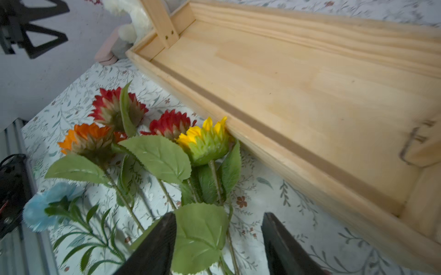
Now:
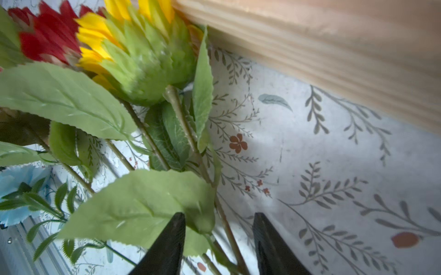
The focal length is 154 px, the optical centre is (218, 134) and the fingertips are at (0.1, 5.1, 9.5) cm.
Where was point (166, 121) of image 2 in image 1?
[202, 177]
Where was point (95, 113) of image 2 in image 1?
[168, 163]
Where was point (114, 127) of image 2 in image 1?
[174, 174]
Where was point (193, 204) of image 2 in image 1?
[217, 228]
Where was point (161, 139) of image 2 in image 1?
[195, 187]
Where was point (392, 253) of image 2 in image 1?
out of view
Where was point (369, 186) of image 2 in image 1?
[308, 240]
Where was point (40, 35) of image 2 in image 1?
[159, 121]
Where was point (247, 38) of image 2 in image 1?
[255, 151]
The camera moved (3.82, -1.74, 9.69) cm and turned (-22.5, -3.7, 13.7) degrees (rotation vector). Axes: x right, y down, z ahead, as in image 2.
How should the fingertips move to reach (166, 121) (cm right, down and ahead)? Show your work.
Match in image 1: (202, 177)
Lens distortion: small
Corrected for the turn = (202, 177) rotated by (22.5, 3.7, -13.7) degrees = (216, 117)
Disparity in x = 216 - 166 = 50 px
Pixels from centre = 216 - 218 = -2 px
Depth = (focal length × move right - pixels from centre × move ahead) / disparity = (154 × 3.82 - (-2) × 9.69) / 50 = (588.28 - (-19.38)) / 50 = 607.66 / 50 = 12.2 cm
Right of the camera = (x - centre x) × depth / focal length = (166 - 218) × 12.2 / 154 = -4.1 cm
Down from the camera = (y - centre y) × depth / focal length = (121 - 134) × 12.2 / 154 = -1.0 cm
Offset = (right, down, depth) - fingertips = (-4.1, -1.0, 12.2) - (0.1, 5.1, 9.5) = (-4.2, -6.1, 2.7) cm
Between the fingers? no
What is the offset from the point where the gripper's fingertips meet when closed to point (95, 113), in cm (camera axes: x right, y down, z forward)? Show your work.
Match in image 1: (168, 163)
Lens distortion: small
Corrected for the turn = (168, 163) rotated by (22.5, 3.7, -13.7) degrees = (180, 112)
Disparity in x = 180 - 95 = 85 px
Pixels from centre = 180 - 218 = -38 px
Depth = (focal length × move right - pixels from centre × move ahead) / disparity = (154 × 3.82 - (-38) × 9.69) / 85 = (588.28 - (-368.22)) / 85 = 956.5 / 85 = 11.3 cm
Right of the camera = (x - centre x) × depth / focal length = (95 - 218) × 11.3 / 154 = -9.0 cm
Down from the camera = (y - centre y) × depth / focal length = (113 - 134) × 11.3 / 154 = -1.5 cm
Offset = (right, down, depth) - fingertips = (-9.0, -1.5, 11.3) - (0.1, 5.1, 9.5) = (-9.1, -6.6, 1.8) cm
Between the fingers? no
